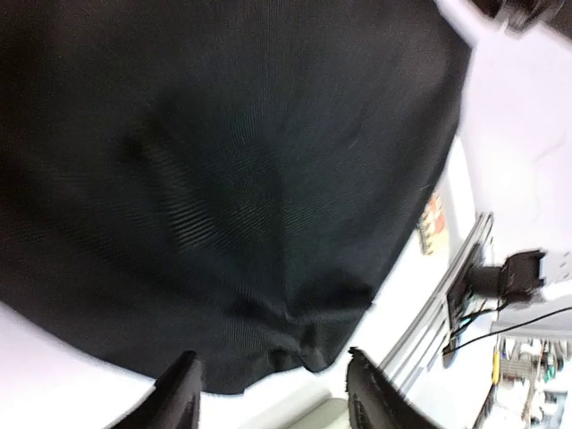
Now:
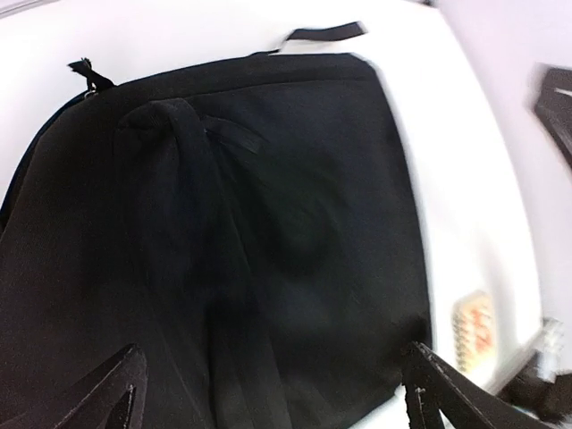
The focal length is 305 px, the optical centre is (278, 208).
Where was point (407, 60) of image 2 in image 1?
out of view
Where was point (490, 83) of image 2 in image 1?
out of view
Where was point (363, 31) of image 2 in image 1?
out of view
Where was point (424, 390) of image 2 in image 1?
on the gripper
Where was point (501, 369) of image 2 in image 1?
[457, 260]
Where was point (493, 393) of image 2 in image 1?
[457, 284]
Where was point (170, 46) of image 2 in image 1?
out of view
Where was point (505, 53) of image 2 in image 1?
out of view
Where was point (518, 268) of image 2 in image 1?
[456, 160]
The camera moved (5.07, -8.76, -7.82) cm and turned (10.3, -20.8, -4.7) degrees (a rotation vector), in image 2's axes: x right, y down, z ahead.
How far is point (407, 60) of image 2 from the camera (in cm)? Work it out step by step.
Match in image 1: out of view, so can't triangulate
Depth ≈ 43.4 cm
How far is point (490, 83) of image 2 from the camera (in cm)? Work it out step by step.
Match in image 1: out of view, so can't triangulate
Depth ≈ 47.8 cm
